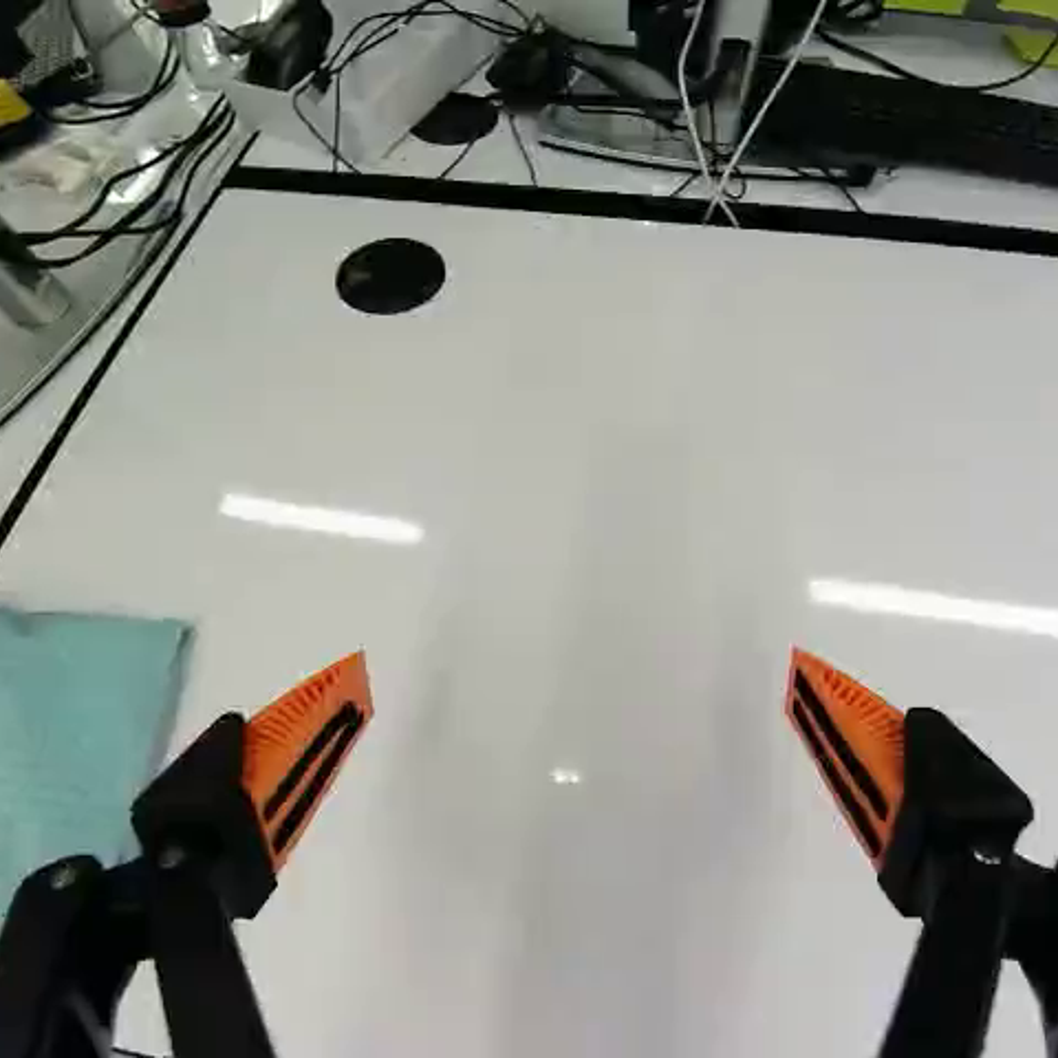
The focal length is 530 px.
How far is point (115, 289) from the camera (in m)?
0.466
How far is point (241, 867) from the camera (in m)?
0.115
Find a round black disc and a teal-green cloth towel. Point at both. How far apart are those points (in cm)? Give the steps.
Round black disc: at (386, 276), depth: about 42.4 cm
Teal-green cloth towel: at (5, 743), depth: about 25.1 cm
Offset across the image: about 34.2 cm
Depth offset = 42.4 - 25.1 = 17.3 cm
Distance = sqrt(offset across the image^2 + depth offset^2) = sqrt(34.2^2 + 17.3^2) = 38.3 cm
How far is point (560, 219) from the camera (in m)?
0.458
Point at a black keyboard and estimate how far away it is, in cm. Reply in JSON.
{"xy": [832, 115], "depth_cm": 46.9}
